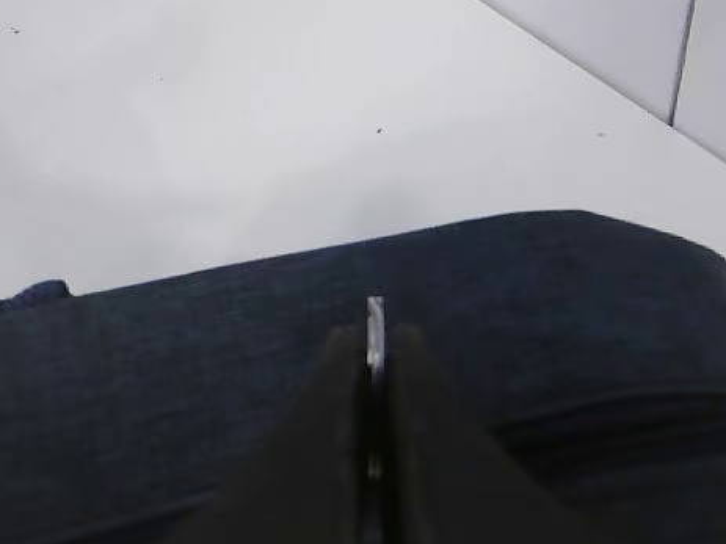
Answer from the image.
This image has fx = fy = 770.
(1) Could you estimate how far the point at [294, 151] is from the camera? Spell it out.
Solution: Forty-seven centimetres
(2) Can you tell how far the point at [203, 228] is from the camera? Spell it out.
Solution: Forty-five centimetres
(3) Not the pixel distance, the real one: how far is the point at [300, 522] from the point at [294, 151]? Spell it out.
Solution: Forty-two centimetres
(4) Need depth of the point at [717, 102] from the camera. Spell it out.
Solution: Thirty-nine centimetres
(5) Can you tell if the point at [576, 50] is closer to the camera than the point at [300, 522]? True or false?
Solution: False
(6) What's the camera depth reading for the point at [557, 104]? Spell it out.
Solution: Forty-six centimetres
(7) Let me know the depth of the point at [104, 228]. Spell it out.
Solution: Forty-six centimetres
